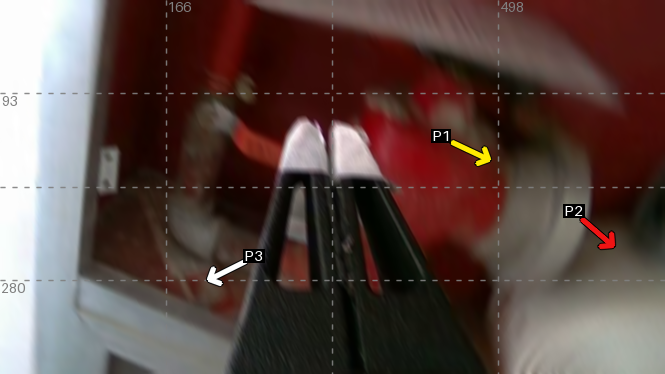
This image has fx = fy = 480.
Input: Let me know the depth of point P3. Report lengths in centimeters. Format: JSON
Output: {"answer_cm": 43.2}
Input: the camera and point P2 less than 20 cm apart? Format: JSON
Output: {"answer": false}
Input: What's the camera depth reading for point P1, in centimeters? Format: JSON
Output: {"answer_cm": 32.8}
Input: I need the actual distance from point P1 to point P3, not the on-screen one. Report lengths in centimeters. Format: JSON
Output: {"answer_cm": 25.7}
